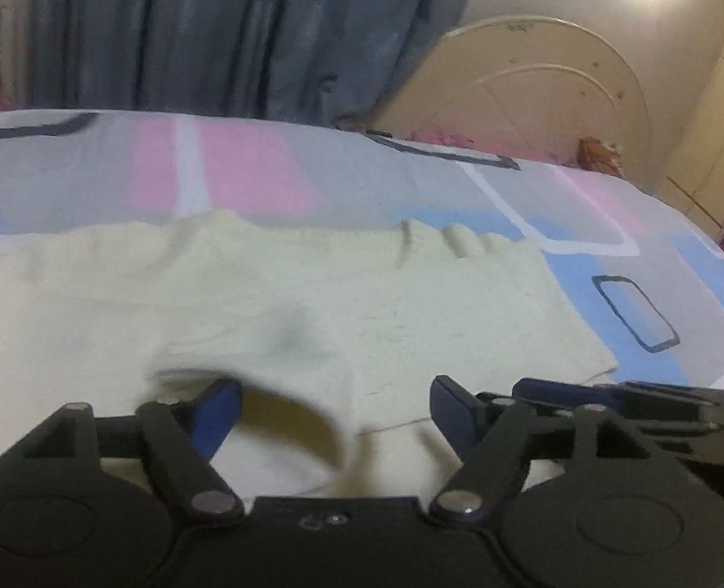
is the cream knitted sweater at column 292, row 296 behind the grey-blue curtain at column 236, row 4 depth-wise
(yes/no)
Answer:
No.
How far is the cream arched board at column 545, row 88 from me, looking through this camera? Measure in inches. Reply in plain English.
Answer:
Its depth is about 57.0 inches.
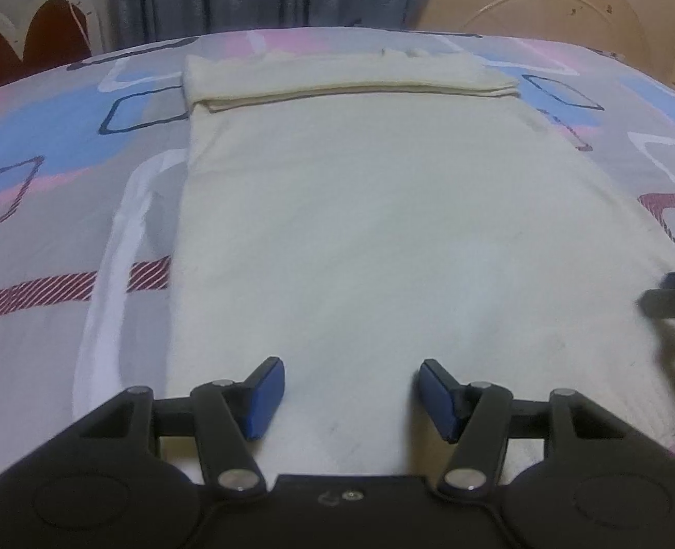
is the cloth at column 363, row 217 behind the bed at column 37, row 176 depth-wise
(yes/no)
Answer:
No.
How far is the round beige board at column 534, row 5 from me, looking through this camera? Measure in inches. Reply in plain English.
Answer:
Its depth is about 51.2 inches.
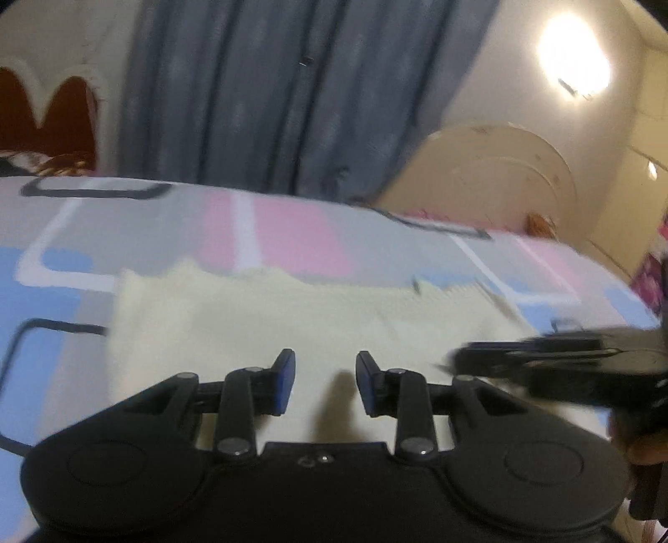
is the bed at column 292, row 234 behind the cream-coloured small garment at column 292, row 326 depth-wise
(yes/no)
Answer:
Yes.
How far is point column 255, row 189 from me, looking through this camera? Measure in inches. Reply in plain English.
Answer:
Its depth is about 48.9 inches.
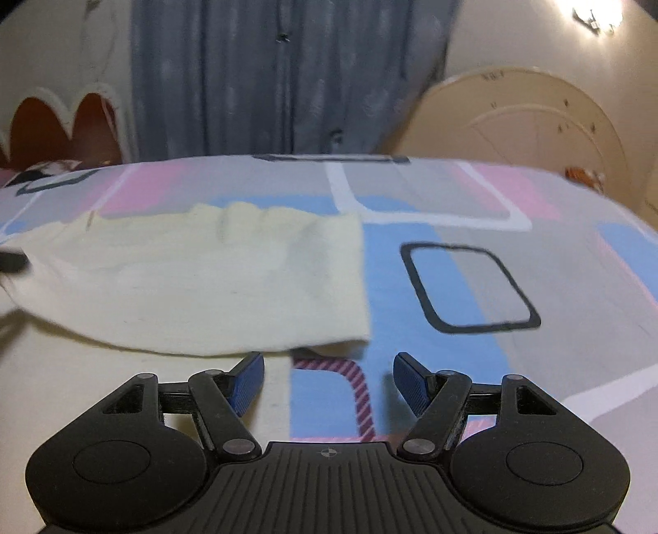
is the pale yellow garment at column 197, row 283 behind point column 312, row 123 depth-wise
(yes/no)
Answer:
No.
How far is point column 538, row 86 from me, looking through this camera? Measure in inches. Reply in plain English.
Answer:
Its depth is about 38.3 inches.
